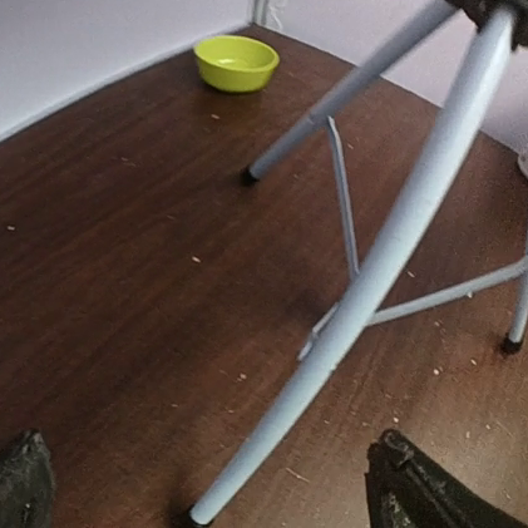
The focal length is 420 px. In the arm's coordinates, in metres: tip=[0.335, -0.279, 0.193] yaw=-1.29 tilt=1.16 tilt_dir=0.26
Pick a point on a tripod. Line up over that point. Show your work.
Tripod: at (511, 1)
Spot straight below the gripper: (194, 512)
Error right in the image ≈ 0.108 m
Error up in the image ≈ 0.120 m
Image right, in the arm's axes = (cos(yaw), sin(yaw)) = (cos(-1.29), sin(-1.29)) = (0.277, -0.961)
Image up, in the arm's axes = (-sin(yaw), cos(yaw)) = (0.961, 0.277)
Move = error right × image right + error up × image up = 0.108 × (0.277, -0.961) + 0.120 × (0.961, 0.277) = (0.145, -0.071) m
Target = tip + move = (0.335, -0.279) + (0.145, -0.071) = (0.480, -0.350) m
Distance to move = √(0.145² + (-0.071)²) = 0.161 m
Already lined up (within 0.02 m)? 0.161 ≥ 0.02, so no
